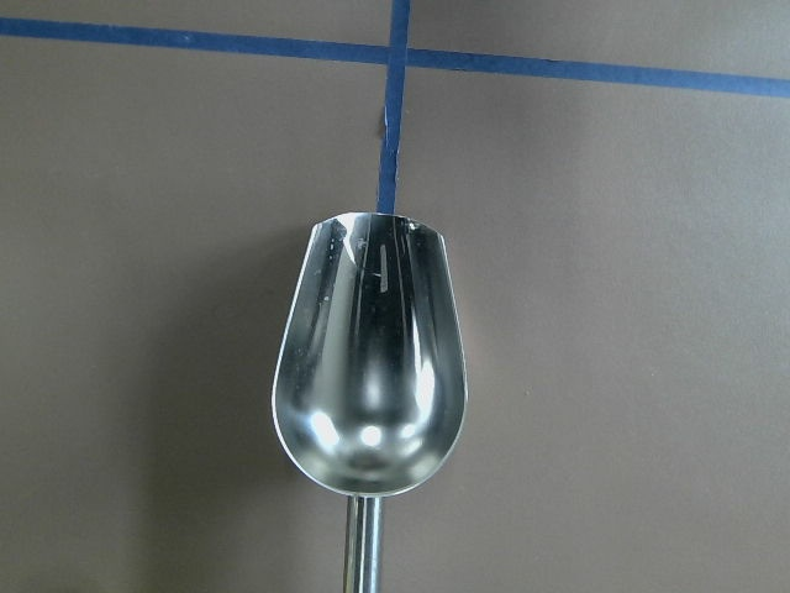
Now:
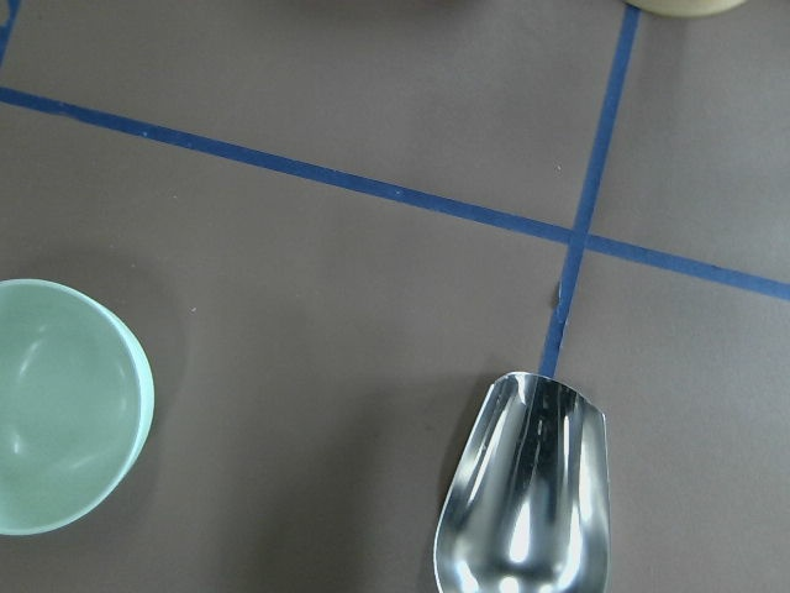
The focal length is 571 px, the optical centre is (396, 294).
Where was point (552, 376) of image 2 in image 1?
[391, 211]
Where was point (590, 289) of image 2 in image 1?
[419, 110]
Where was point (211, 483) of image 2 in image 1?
[47, 395]
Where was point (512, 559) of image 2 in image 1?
[371, 405]
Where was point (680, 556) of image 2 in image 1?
[556, 375]
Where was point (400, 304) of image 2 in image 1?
[213, 164]
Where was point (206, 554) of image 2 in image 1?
[58, 468]
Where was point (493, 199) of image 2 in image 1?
[295, 27]
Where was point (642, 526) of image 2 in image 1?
[512, 352]
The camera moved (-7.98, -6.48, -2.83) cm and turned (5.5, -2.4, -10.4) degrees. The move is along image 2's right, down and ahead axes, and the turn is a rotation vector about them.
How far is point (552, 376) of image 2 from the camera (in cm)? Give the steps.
Match in image 1: (391, 211)
Lens distortion: small
Without the rotation = (391, 211) rotated by (-5.5, 2.4, 10.4) degrees = (425, 269)
Parallax in x = 425 - 552 = -127 px
Pixels from centre = 425 - 396 = 29 px
Depth = (focal length × move right - pixels from centre × move ahead) / parallax = (571 × (-7.98) - 29 × (-2.83)) / (-127) = (-4556.58 - (-82.07)) / (-127) = -4474.51 / (-127) = 35.2 cm
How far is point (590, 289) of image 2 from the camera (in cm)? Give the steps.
Match in image 1: (419, 110)
Lens distortion: small
Without the rotation = (419, 110) rotated by (-5.5, 2.4, 10.4) degrees = (469, 177)
Parallax in x = 469 - 590 = -121 px
Pixels from centre = 469 - 396 = 73 px
Depth = (focal length × move right - pixels from centre × move ahead) / parallax = (571 × (-7.98) - 73 × (-2.83)) / (-121) = (-4556.58 - (-206.59)) / (-121) = -4349.99 / (-121) = 36.0 cm
